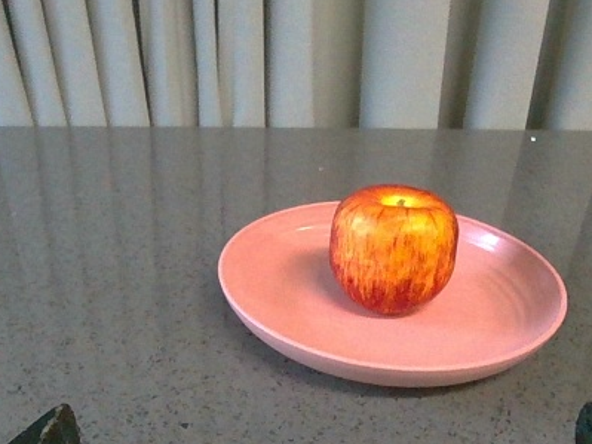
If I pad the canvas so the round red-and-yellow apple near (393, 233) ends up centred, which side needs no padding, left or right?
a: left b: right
a
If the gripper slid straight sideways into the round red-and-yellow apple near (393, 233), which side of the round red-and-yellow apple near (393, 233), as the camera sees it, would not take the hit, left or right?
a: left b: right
b
